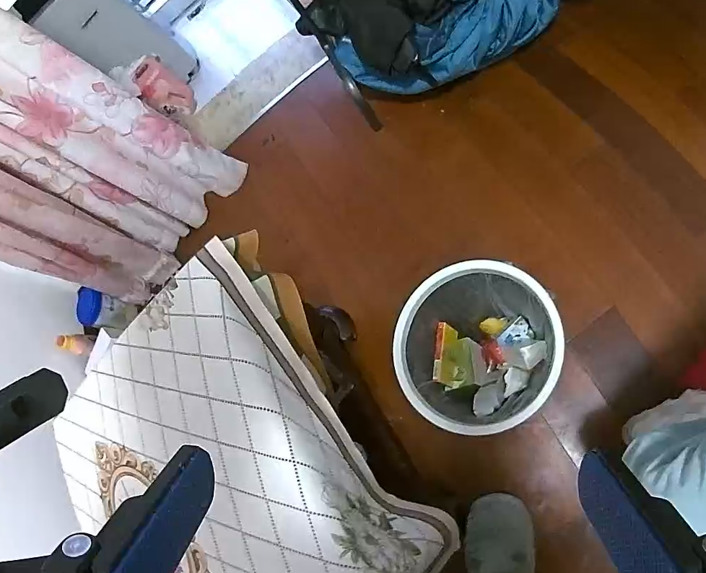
- How far is point (120, 493) from me, looking through this camera? Reply in plain English.
- I'd estimate 63.0 cm.
- I need the actual distance from point (619, 296) to point (70, 67), not the on-screen one. Reply in plain English.
- I'd say 129.0 cm.
- What is the distance between the camera and point (47, 535)? Reply in plain English.
- Its depth is about 78.0 cm.
- How far away from the viewer does point (390, 76) sit? Reply in plain English.
- Its depth is about 96.8 cm.
- How far is point (70, 67) from where the picture was taken? Reply in plain English.
- That's 78.3 cm.
- For this image, determine the depth of point (357, 72). Reply in plain English.
- Point (357, 72) sits about 100.8 cm away.
